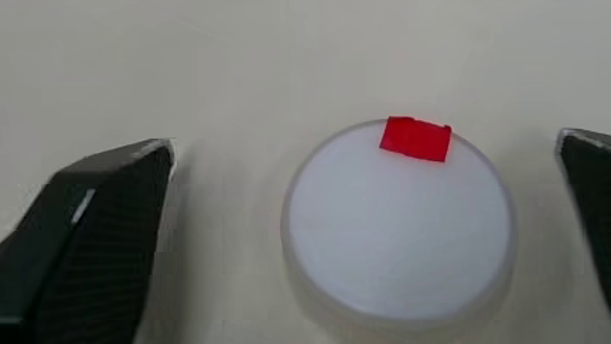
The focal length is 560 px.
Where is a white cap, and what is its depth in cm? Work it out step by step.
Position in the image: (400, 232)
Edge pixels: (283, 214), (510, 263)
Span in pixels = √((510 - 283)² + (263 - 214)²) = 232 px
Actual span ≈ 3.5 cm
Distance = focal length · actual span / span in pixels = 560 · 3.5 / 232 = 8.4 cm
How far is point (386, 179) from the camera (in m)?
0.090
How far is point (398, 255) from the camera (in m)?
0.083
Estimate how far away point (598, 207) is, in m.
0.090
